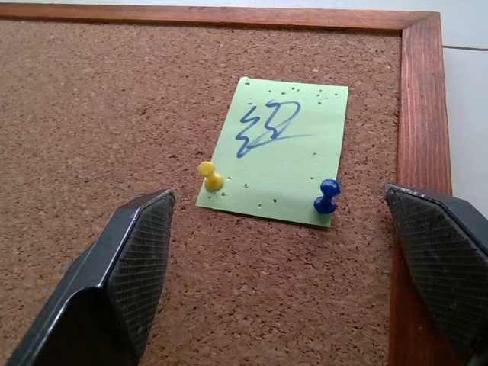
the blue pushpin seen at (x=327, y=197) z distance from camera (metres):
0.10
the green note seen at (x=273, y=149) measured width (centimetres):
5
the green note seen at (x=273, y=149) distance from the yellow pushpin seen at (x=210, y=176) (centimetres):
3
